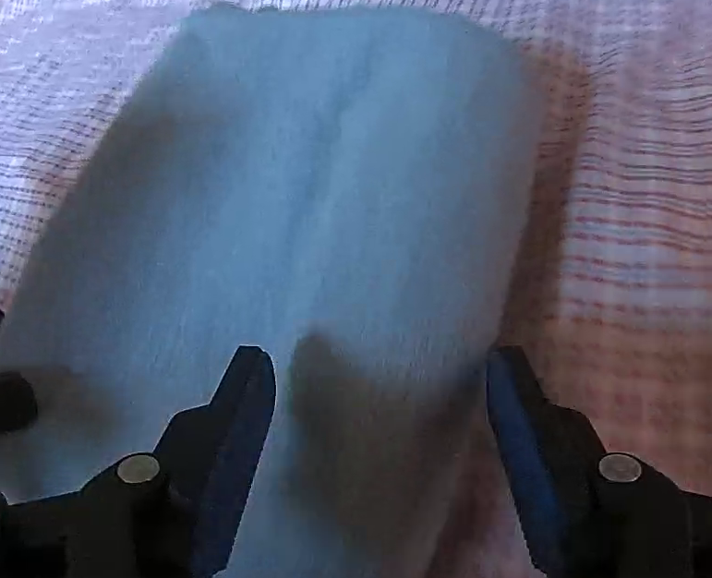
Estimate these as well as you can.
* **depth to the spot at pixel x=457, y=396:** 11.8 cm
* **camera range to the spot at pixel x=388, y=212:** 12.8 cm
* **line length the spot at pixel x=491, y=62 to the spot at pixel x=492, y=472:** 10.2 cm
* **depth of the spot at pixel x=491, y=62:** 13.6 cm
